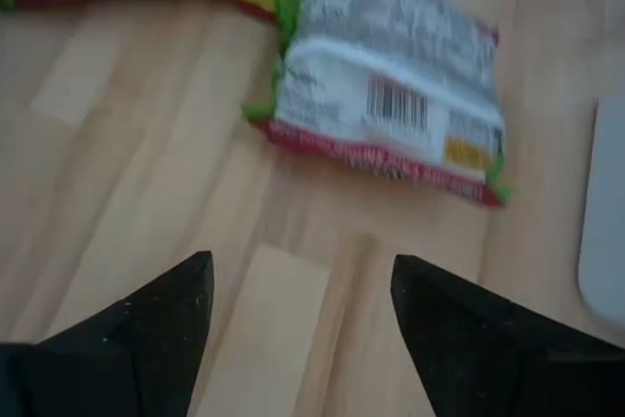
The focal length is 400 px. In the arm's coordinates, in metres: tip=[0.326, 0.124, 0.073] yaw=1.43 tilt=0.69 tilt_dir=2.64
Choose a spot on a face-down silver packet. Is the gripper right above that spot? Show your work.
Face-down silver packet: at (386, 90)
Going straight down, the gripper lands at: (245, 293)
Offset right in the image ≈ 0.055 m
Offset up in the image ≈ 0.089 m
Image right, in the arm's axes = (cos(yaw), sin(yaw)) = (cos(1.43), sin(1.43)) = (0.140, 0.990)
Image up, in the arm's axes = (-sin(yaw), cos(yaw)) = (-0.990, 0.140)
Move = offset right × image right + offset up × image up = 0.055 × (0.140, 0.990) + 0.089 × (-0.990, 0.140) = (-0.080, 0.067) m
Target = tip + move = (0.326, 0.124) + (-0.080, 0.067) = (0.246, 0.191) m
Distance to move = √((-0.080)² + 0.067²) = 0.104 m
Lined up (within 0.02 m)? 0.104 ≥ 0.02, so no
